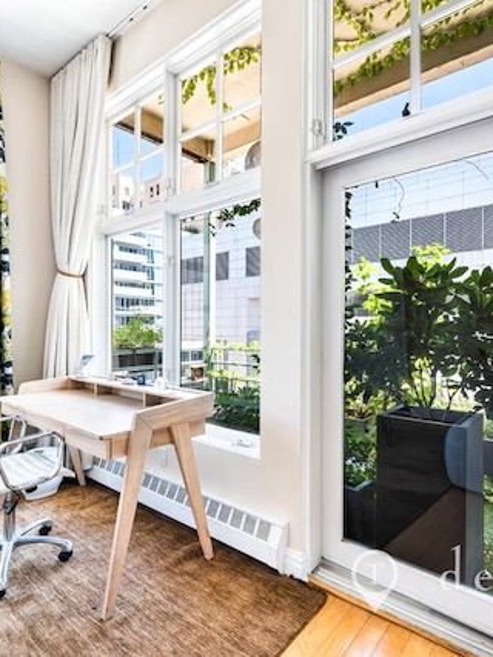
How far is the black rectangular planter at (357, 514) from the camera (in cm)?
193.4
